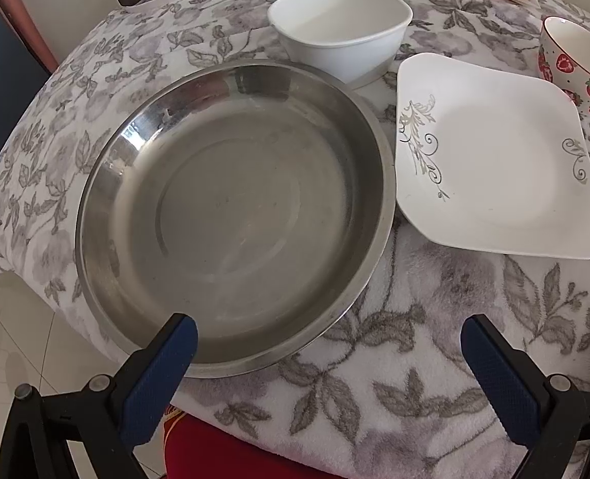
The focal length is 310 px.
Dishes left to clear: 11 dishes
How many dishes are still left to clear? There are 11 dishes left to clear.
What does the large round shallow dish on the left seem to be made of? It seems to be made of shiny metal, probably stainless steel.
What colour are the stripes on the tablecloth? The tablecloth has no stripes; it has a grey pattern of flowers and leaves.
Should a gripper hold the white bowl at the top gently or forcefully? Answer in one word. Gently
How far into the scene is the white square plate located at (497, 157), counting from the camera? 193 millimeters
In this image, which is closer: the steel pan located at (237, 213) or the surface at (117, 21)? the steel pan located at (237, 213)
